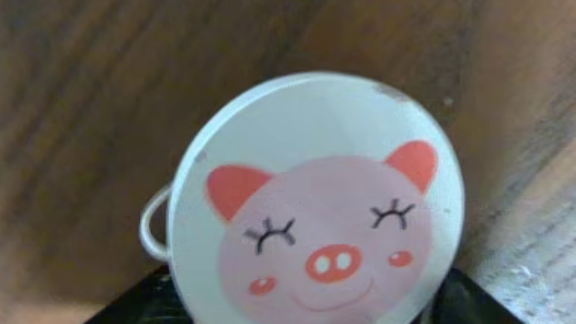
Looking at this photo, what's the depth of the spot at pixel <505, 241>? 94 millimeters
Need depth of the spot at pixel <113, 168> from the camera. 100 millimeters
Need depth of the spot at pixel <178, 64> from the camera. 93 millimeters
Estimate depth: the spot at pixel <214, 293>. 83 millimeters
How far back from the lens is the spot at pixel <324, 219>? 80 millimeters
